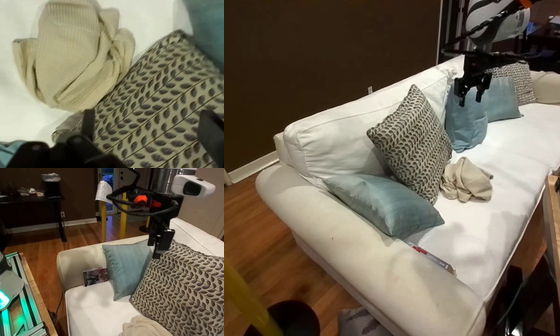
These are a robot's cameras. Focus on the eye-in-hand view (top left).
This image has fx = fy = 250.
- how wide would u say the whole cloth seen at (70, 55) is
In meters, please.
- Approximately 0.292m.
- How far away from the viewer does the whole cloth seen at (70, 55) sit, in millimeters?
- I'd say 582mm.
